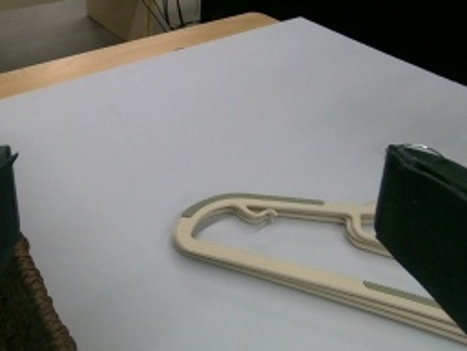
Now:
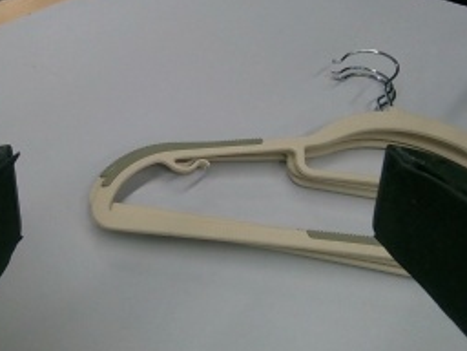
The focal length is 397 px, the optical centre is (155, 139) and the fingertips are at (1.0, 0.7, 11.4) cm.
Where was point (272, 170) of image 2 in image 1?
[333, 230]
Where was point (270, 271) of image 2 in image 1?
[331, 314]
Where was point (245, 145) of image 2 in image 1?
[308, 204]
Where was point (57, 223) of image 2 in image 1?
[143, 246]
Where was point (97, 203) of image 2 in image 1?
[179, 230]
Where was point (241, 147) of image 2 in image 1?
[305, 205]
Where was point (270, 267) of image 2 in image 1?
[331, 311]
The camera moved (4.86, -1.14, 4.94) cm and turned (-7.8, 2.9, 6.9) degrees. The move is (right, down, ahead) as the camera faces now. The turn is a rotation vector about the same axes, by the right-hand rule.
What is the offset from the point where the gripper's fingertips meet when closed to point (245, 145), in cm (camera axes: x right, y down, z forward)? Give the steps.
Same point in image 1: (308, 204)
Lens distortion: small
With the camera's turn undone = (308, 204) rotated by (7.8, -2.9, -6.9) degrees = (287, 132)
Disparity in x = 287 - 245 = 42 px
Pixels from centre = 287 - 155 = 132 px
Depth = (focal length * move right - pixels from centre * move ahead) / disparity = (397 * 4.86 - 132 * 4.94) / 42 = (1929.42 - 652.08) / 42 = 1277.34 / 42 = 30.4 cm
Right of the camera = (x - centre x) * depth / focal length = (245 - 155) * 30.4 / 397 = 6.9 cm
Down from the camera = (y - centre y) * depth / focal length = (145 - 139) * 30.4 / 397 = 0.5 cm
From the fingertips = (right, down, depth) - fingertips = (6.9, 0.5, 30.4) - (1.0, 0.7, 11.4) = (5.9, -0.2, 19.0) cm
If I closed now, would that point be between the fingertips? no
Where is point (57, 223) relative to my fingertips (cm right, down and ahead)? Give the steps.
Same point in image 1: (143, 246)
Lens distortion: small
With the camera's turn undone = (143, 246) rotated by (7.8, -2.9, -6.9) degrees = (133, 192)
Disparity in x = 133 - 57 = 76 px
Pixels from centre = 133 - 155 = -22 px
Depth = (focal length * move right - pixels from centre * move ahead) / disparity = (397 * 4.86 - (-22) * 4.94) / 76 = (1929.42 - (-108.68)) / 76 = 2038.1 / 76 = 26.8 cm
Right of the camera = (x - centre x) * depth / focal length = (57 - 155) * 26.8 / 397 = -6.6 cm
Down from the camera = (y - centre y) * depth / focal length = (223 - 139) * 26.8 / 397 = 5.7 cm
From the fingertips = (right, down, depth) - fingertips = (-6.6, 5.7, 26.8) - (1.0, 0.7, 11.4) = (-7.6, 5.0, 15.4) cm
If I closed now, would that point be between the fingertips? no
